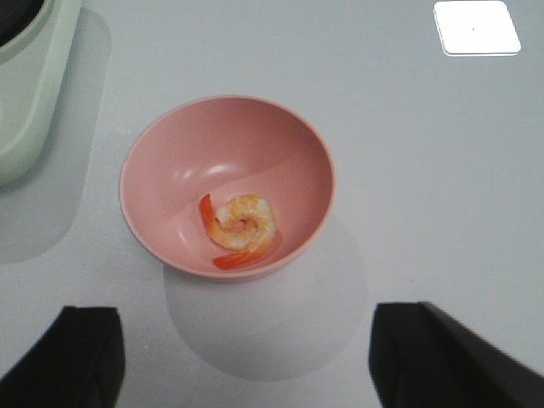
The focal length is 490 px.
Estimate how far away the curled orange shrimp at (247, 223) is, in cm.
34.4
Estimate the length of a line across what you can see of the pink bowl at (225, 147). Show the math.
True size ≈ 13.2 cm
Edge pixels: (120, 188), (333, 188)
Size in the image = 333 - 120 = 213 px
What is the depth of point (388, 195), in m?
0.366
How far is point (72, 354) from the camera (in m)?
0.092
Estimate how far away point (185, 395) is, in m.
0.300
